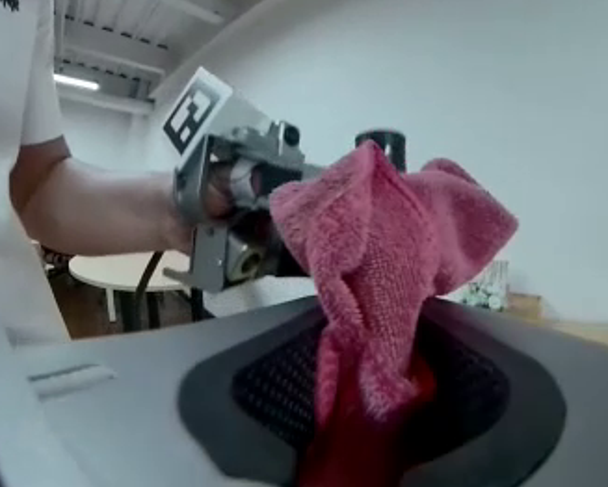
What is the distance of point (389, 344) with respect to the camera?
8.9 cm

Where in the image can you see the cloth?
(378,248)

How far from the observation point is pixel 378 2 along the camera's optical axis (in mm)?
997

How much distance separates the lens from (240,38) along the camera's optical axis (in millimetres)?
1990

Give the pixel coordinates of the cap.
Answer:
(378, 140)

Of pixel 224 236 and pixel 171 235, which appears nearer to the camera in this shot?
pixel 224 236

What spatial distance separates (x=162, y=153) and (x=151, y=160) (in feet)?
1.826

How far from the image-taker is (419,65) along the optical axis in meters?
0.909

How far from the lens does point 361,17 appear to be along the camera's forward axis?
42.63 inches

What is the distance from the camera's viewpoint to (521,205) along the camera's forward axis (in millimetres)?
728

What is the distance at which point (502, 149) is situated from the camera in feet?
2.419

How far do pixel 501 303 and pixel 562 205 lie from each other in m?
0.400

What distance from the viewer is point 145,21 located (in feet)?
8.193

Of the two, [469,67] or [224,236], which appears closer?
[224,236]

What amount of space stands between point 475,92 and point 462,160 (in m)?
0.263

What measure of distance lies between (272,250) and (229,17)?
2594 millimetres

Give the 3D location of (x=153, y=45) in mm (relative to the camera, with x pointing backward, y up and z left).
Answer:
(-2909, 2297, 2060)

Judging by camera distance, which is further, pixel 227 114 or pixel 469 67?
pixel 469 67

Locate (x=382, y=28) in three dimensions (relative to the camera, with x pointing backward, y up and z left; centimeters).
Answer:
(-100.8, 98.2, -32.5)
